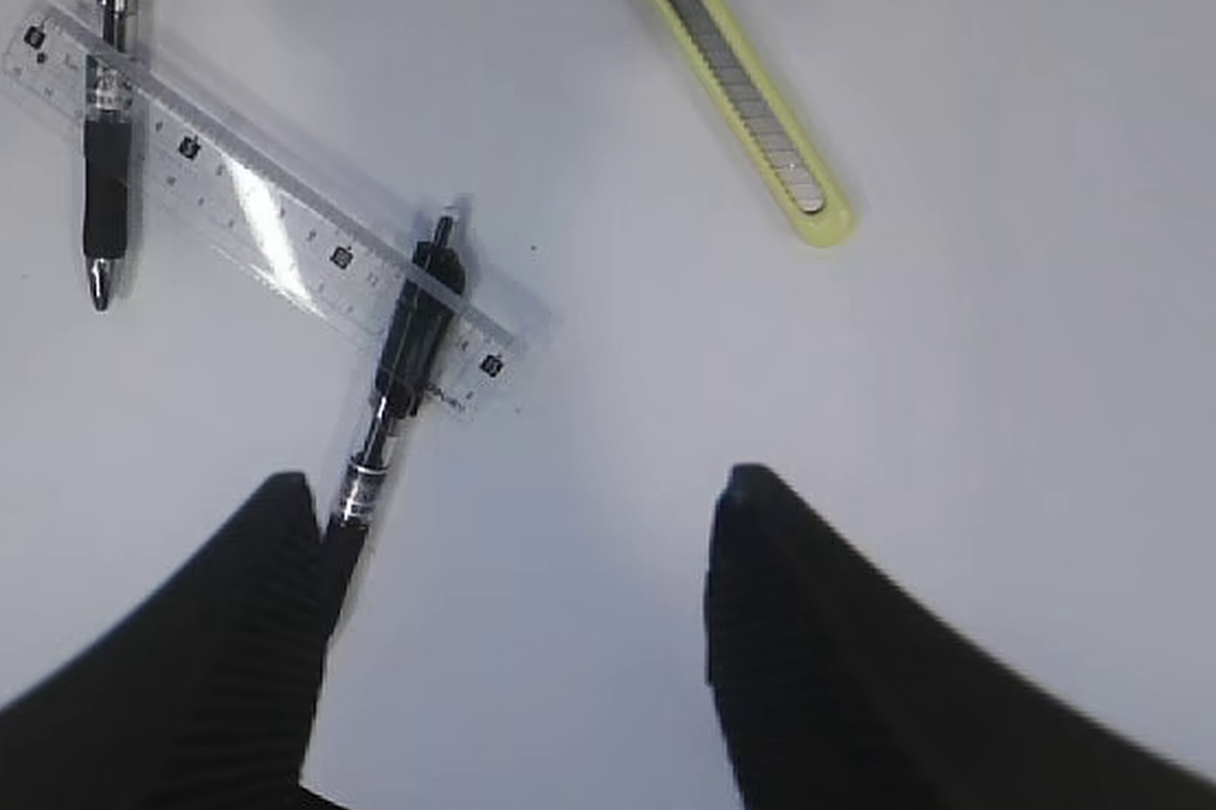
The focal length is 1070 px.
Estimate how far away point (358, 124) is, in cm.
29.3
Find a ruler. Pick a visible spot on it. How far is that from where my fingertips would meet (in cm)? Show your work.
Where the fingertips would meet: pixel (506, 501), depth ≈ 12.1 cm
Ruler: pixel (209, 167), depth ≈ 29.0 cm
Ahead = object depth − fingertip depth = 29.0 − 12.1 = 16.9 cm
Right of the fingertips ≈ -8.1 cm
Down from the fingertips ≈ -5.4 cm
Distance = √(ahead² + right² + down²) = √(16.9² + (-8.1)² + (-5.4)²) = 19.5 cm
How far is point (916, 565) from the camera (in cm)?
29.7
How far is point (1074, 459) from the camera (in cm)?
28.5
